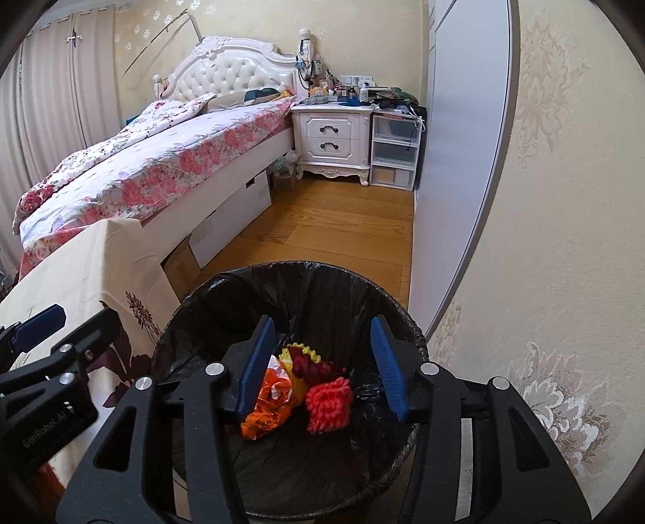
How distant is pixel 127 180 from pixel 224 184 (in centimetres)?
52.8

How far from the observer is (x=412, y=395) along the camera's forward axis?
0.065 metres

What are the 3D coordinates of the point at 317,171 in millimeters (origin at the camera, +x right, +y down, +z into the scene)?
(-44, -639, 1707)

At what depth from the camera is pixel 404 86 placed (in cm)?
148.0

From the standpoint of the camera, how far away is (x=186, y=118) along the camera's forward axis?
4.626 ft

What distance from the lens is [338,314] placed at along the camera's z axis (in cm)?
27.7

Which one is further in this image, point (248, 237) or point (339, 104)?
point (339, 104)

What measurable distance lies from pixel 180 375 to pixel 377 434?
214mm

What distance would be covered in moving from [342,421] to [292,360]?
0.081 m

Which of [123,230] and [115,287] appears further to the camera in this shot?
[123,230]

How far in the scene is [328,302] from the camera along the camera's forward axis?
281mm

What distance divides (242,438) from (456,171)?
58.3cm

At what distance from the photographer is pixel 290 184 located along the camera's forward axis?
162.8 centimetres

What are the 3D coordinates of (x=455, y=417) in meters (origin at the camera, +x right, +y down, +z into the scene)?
(0.037, 0.044, 0.052)

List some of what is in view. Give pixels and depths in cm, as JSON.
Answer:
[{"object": "crumpled orange wrapper", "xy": [264, 419], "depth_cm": 19.2}, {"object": "yellow scrap", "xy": [296, 381], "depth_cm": 22.2}]

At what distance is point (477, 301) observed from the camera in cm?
25.3

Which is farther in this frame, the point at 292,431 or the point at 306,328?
the point at 306,328

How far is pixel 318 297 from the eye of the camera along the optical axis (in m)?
0.286
